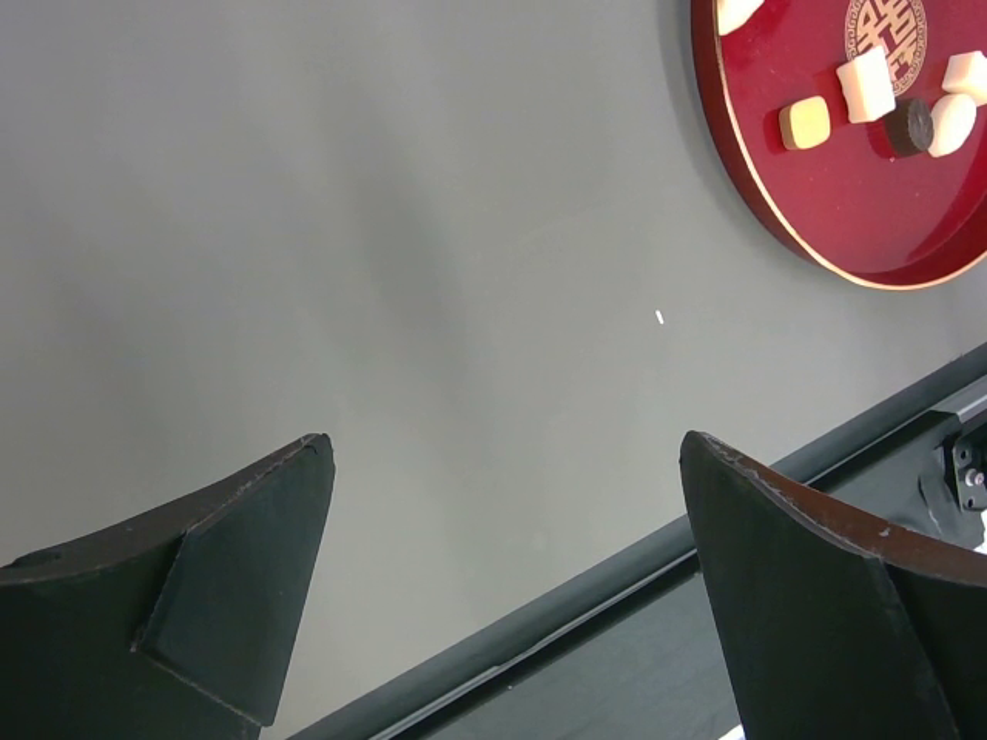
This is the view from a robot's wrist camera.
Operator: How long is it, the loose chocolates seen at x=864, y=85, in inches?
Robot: Approximately 1.4 inches.
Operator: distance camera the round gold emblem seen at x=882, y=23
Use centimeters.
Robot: Approximately 35.6 centimeters.
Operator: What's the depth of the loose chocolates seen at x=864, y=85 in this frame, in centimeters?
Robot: Approximately 33.8 centimeters.
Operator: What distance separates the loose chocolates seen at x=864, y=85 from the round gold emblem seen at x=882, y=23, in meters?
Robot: Approximately 0.054 meters.
